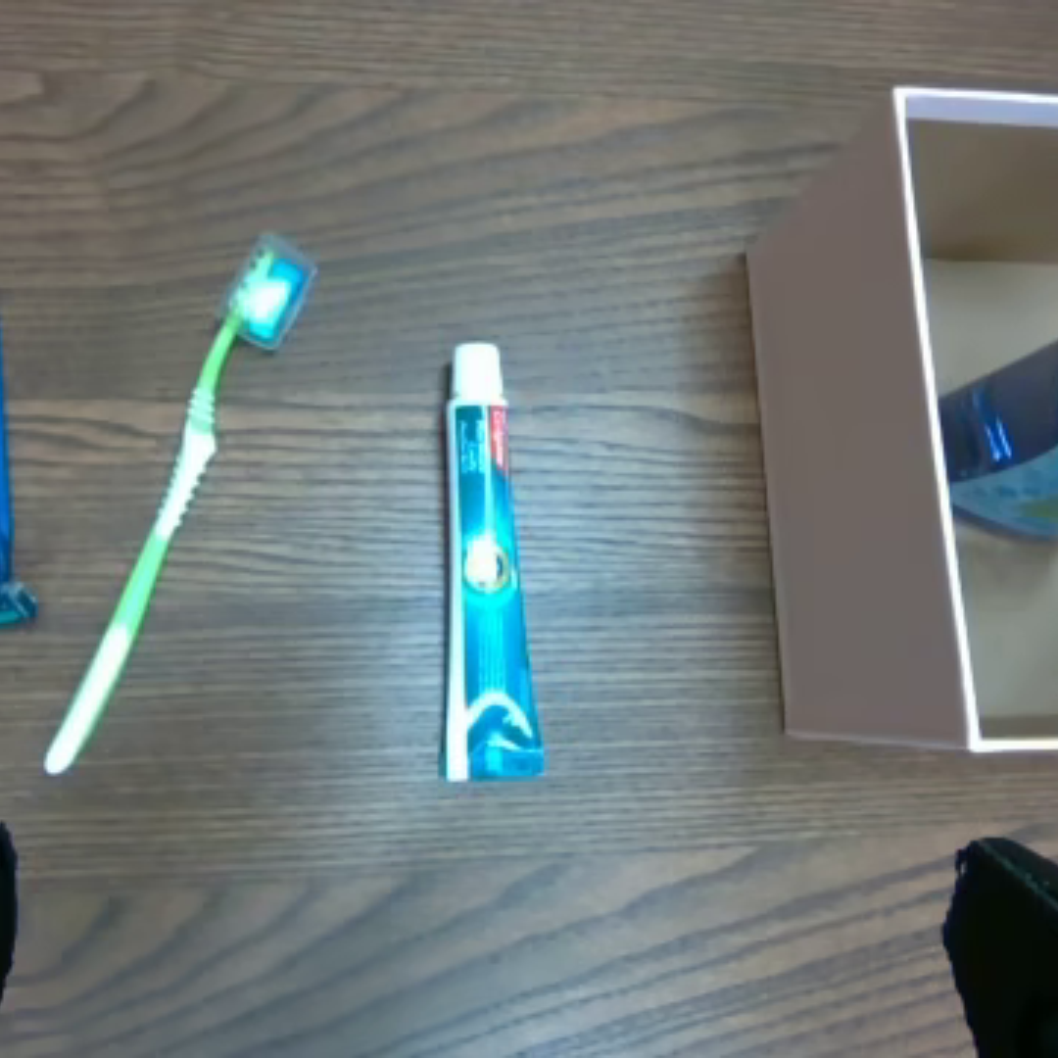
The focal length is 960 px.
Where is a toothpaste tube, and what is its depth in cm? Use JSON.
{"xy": [495, 739], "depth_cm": 30.9}
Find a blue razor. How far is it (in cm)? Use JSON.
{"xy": [4, 603], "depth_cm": 29.1}
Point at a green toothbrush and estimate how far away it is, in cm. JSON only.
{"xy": [280, 274], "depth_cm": 32.6}
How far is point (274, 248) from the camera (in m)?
0.33
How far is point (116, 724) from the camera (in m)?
0.30
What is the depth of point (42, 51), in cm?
33.8
